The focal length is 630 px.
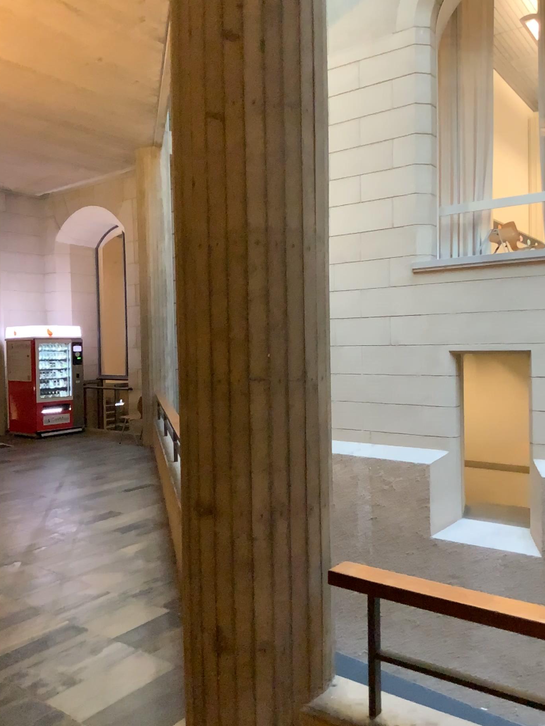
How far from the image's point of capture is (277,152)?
198 centimetres

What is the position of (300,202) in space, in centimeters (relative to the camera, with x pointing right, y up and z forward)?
(9, 51, 201)

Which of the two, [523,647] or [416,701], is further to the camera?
[416,701]

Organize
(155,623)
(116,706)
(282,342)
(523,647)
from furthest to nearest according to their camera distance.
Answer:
(155,623), (116,706), (282,342), (523,647)

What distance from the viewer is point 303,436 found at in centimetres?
205

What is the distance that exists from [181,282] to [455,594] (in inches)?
49.9

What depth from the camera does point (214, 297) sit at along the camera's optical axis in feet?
6.61

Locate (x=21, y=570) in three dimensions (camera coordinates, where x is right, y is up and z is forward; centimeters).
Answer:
(-178, -147, 449)

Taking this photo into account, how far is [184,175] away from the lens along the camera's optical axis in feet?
6.72

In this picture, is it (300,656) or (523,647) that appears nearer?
(523,647)

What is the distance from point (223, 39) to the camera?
1970 millimetres

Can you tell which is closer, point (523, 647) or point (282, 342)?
point (523, 647)

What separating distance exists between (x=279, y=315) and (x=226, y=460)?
49 centimetres

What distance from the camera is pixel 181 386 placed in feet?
6.99

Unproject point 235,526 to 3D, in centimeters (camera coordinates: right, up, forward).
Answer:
(-12, -52, 201)

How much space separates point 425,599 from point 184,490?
0.83 meters

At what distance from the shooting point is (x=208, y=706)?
82.4 inches

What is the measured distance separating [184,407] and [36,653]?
2117mm

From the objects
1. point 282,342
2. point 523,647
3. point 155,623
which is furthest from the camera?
point 155,623

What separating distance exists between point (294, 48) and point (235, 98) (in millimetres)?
260

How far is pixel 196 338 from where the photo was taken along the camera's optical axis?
80.6 inches

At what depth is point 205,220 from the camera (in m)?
2.02

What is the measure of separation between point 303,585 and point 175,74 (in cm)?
173
